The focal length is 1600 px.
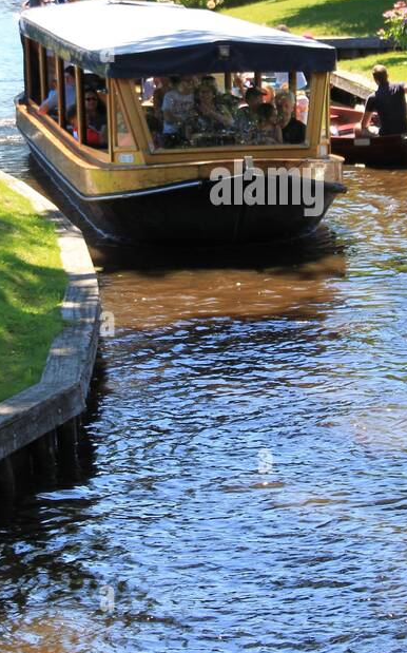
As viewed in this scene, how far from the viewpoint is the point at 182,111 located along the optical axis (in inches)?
708

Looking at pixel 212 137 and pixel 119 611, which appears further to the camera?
pixel 212 137

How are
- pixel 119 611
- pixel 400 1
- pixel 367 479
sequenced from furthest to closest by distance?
pixel 400 1, pixel 367 479, pixel 119 611

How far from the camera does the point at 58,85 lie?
70.8 feet

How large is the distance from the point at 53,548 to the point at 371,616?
2.13 m

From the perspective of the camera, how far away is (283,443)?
37.7 feet

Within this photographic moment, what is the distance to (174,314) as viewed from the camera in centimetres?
1531

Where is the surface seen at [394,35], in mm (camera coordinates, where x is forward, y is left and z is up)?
(31663, -3819, 5809)

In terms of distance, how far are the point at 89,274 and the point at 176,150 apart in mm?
3113

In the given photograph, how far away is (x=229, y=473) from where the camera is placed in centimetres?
1093

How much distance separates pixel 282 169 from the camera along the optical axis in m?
17.4

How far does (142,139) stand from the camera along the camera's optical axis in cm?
1750

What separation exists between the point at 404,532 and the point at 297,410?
2561 mm

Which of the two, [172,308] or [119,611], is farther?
[172,308]

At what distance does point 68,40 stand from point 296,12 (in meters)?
20.2

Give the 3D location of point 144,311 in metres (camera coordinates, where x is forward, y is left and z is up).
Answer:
(15.51, 0.56, 0.14)

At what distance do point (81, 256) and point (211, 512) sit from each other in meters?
5.85

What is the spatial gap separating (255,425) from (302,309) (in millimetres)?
3587

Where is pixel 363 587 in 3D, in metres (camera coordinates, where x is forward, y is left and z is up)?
(9.06, -0.90, -1.46)

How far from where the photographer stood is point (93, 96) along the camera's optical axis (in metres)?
20.0

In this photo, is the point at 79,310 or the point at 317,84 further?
the point at 317,84

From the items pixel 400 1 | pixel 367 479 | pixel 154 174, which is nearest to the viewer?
pixel 367 479

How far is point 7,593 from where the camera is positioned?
30.1 feet
